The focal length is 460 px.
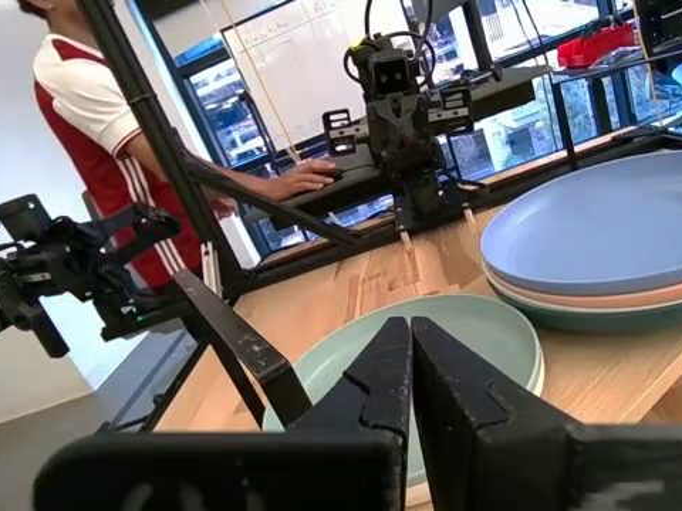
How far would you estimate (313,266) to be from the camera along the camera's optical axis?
792 millimetres

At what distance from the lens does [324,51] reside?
10.249ft

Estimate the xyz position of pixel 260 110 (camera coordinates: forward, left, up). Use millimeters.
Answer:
(3311, 564, 1035)

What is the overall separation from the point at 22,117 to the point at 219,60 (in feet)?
4.402

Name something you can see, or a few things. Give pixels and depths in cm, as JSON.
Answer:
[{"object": "pink plate", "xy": [650, 300], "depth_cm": 24.4}]

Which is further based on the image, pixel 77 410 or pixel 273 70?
pixel 273 70

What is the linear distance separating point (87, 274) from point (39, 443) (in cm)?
229.3

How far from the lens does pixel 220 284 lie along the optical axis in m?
0.781

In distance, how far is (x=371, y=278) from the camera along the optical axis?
0.656 meters

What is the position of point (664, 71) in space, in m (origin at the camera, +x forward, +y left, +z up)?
(2.825, -2.080, 1.186)

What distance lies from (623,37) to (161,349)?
326.6 cm

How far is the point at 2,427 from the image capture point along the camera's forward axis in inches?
115.71

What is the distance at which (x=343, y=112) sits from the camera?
60.1 centimetres

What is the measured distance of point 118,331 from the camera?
87.3 cm

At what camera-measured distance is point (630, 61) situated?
2.111 meters

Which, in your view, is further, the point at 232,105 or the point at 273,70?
the point at 232,105

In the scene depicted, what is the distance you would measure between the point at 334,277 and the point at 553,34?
10.540 feet
